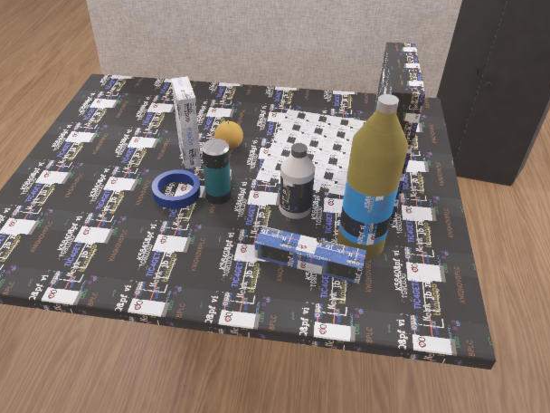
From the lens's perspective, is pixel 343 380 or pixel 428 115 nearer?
pixel 428 115

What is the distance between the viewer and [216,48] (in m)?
1.476

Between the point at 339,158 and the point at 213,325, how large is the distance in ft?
1.714

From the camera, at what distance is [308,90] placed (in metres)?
1.425

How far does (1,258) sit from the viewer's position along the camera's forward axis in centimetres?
94.6

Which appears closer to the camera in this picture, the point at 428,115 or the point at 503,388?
the point at 428,115

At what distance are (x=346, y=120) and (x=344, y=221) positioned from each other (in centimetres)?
45.2

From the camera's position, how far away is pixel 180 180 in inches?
44.16

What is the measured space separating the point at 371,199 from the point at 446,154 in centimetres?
43.3

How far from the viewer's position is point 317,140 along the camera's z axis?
4.097ft

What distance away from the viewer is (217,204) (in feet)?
3.496

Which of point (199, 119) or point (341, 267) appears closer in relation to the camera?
point (341, 267)

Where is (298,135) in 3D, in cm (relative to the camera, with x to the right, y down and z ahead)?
(5.6, -17.2, 126.4)

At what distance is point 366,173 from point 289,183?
191 mm

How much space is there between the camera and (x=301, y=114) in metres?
1.333

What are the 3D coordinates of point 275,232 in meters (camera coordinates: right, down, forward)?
(0.001, 0.048, 0.961)

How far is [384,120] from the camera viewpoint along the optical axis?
0.801 metres
